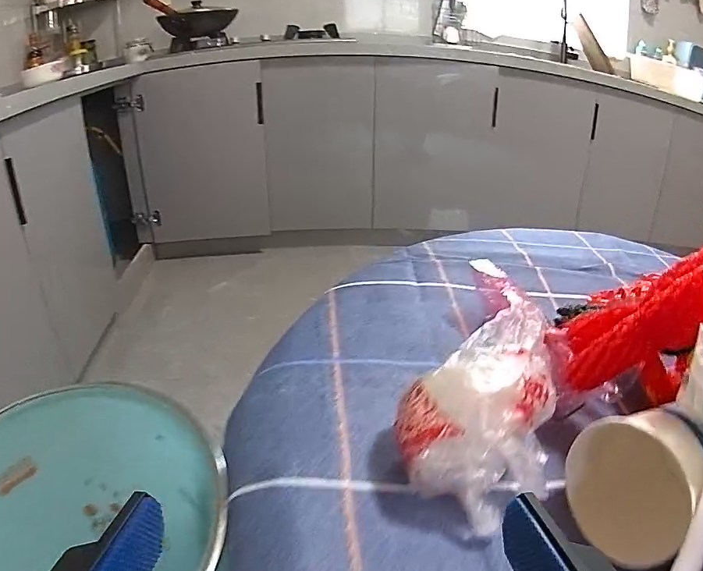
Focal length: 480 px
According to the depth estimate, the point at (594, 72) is 1.54 m from the camera.
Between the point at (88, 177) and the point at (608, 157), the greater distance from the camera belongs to the point at (608, 157).
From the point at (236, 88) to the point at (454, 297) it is 1.43 m.
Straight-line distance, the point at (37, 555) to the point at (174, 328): 1.17 m.
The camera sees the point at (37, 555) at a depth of 0.27 m.
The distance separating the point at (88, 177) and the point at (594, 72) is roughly 1.74 m.
